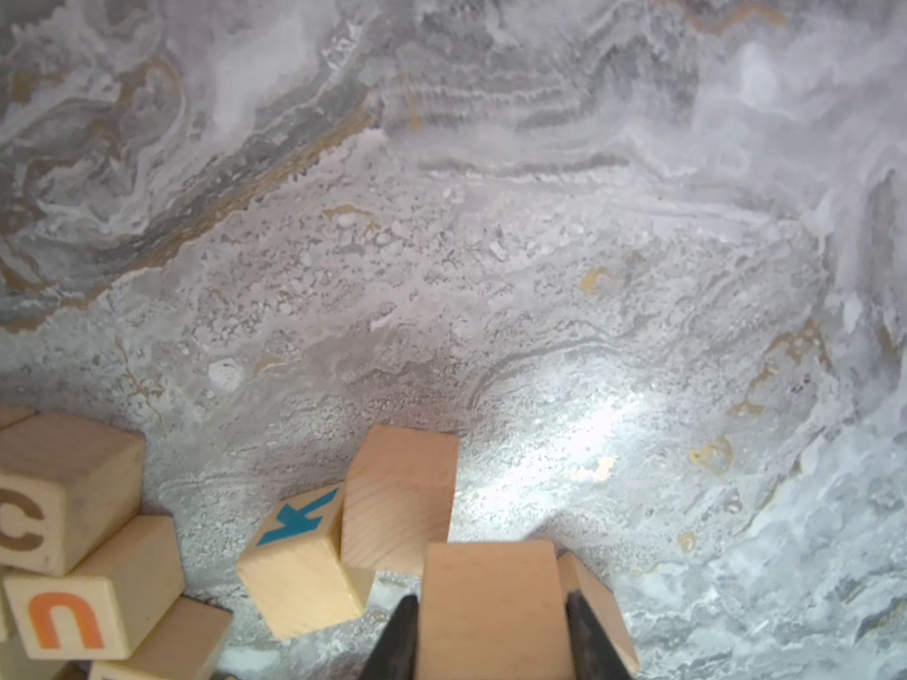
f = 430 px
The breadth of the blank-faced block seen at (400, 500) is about 1.2 inches.
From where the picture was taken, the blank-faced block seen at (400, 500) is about 4.6 inches away.
